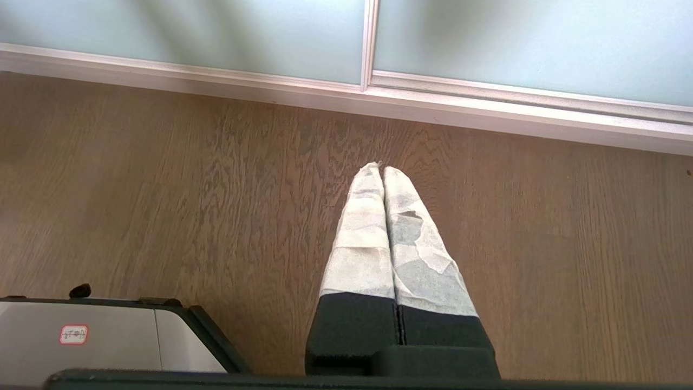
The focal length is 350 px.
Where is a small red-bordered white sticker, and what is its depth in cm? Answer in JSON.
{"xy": [76, 331], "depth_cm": 42.4}
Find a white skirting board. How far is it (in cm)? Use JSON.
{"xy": [470, 112], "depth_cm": 73.8}
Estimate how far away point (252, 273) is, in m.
0.698
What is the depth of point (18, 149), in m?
0.767
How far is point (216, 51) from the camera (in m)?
0.671
